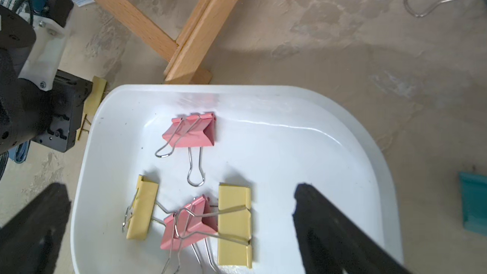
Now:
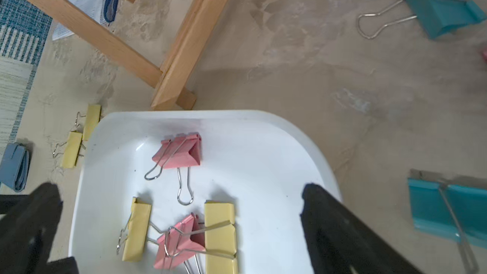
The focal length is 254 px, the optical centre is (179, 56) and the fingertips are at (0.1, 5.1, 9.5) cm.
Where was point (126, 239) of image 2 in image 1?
[131, 217]
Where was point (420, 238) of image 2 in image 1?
[469, 239]
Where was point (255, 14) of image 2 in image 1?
out of view
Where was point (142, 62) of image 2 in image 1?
[158, 32]
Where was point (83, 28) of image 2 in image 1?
out of view
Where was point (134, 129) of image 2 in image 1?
[143, 104]
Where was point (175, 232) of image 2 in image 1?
[185, 213]
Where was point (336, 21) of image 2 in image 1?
out of view
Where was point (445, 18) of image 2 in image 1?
out of view
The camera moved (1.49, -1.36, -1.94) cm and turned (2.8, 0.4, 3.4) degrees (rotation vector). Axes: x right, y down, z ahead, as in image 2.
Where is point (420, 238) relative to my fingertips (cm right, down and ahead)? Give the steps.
In image 1: (469, 239)
Lens distortion: small
Without the rotation = (469, 239) rotated by (-2.8, -0.4, -3.4) degrees = (486, 239)
Parallax in x = 486 - 420 = 66 px
Pixels from centre = 486 - 179 = 307 px
Depth = (focal length · move right - pixels from centre · move ahead) / parallax = (254 · 1.49 - 307 · (-1.94)) / 66 = (378.46 - (-595.58)) / 66 = 974.04 / 66 = 14.8 cm
Right of the camera ≈ 14.1 cm
Down from the camera ≈ 10.0 cm
Offset = (right, down, depth) - fingertips = (14.1, 10.0, 14.8) - (0.1, 5.1, 9.5) = (14.0, 4.9, 5.3) cm
Would closing now pinch that exact spot? no
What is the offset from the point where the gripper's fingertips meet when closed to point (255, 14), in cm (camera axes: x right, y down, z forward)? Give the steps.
In image 1: out of view, so can't triangulate
Estimated depth ≈ 26.6 cm
Right of the camera ≈ 8.0 cm
Down from the camera ≈ -4.0 cm
Offset = (right, down, depth) - fingertips = (8.0, -4.0, 26.6) - (0.1, 5.1, 9.5) = (7.9, -9.1, 17.1) cm
Would closing now pinch that exact spot? no
